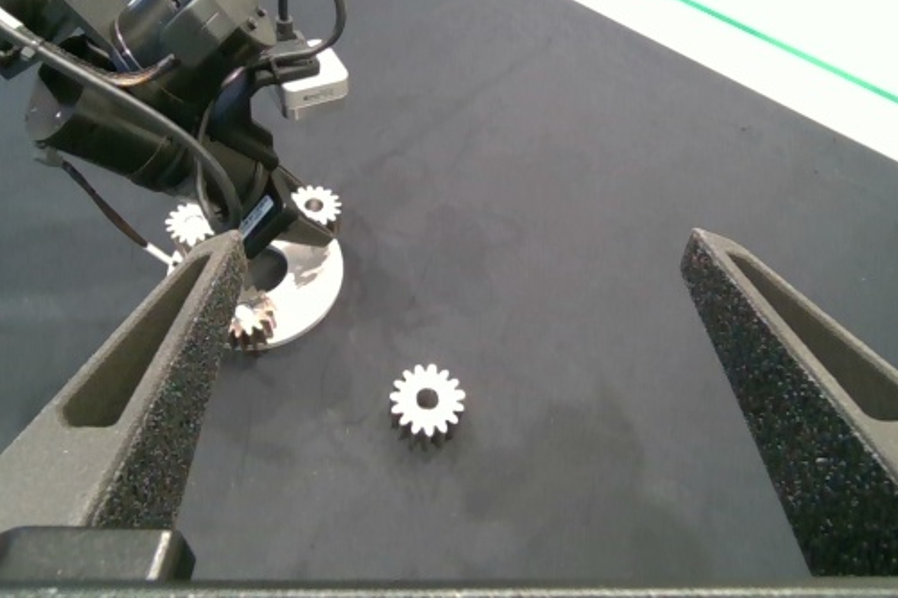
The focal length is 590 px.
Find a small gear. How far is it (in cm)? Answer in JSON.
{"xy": [428, 397], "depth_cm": 41.0}
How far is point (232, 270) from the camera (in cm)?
11.9
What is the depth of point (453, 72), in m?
0.62
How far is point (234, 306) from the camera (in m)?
0.12
